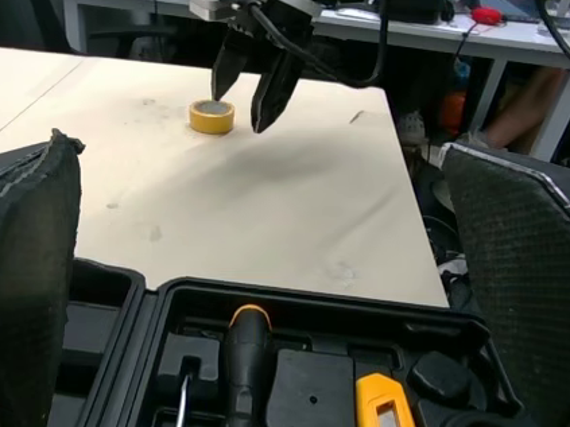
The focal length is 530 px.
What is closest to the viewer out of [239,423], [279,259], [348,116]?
[239,423]

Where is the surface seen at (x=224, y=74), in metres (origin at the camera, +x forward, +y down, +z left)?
(0.487, -0.129, 0.057)

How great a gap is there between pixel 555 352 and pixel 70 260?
7.3cm

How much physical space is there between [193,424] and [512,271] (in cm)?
19.7

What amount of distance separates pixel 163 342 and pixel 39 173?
20.8 cm

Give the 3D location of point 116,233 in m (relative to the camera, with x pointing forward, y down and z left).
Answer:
(0.387, 0.015, 0.126)

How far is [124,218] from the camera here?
1.324ft

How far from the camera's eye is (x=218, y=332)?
297 mm

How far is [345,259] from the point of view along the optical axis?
403 millimetres

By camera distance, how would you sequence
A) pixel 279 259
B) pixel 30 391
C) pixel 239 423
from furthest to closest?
pixel 279 259 > pixel 239 423 > pixel 30 391

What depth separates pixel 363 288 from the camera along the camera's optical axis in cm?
37.5

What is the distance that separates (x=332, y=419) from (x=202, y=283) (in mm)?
97

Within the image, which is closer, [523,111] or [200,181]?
[200,181]

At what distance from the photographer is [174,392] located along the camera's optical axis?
0.802ft

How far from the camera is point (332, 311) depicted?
0.962 ft

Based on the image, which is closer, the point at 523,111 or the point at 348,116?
the point at 348,116

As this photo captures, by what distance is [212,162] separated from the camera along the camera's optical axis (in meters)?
0.496

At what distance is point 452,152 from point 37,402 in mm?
82

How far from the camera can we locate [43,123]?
0.529m

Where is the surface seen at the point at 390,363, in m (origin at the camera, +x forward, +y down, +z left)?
(0.291, 0.080, -0.055)

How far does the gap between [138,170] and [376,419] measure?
309 millimetres

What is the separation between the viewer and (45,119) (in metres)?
0.539

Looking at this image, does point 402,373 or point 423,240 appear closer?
point 402,373
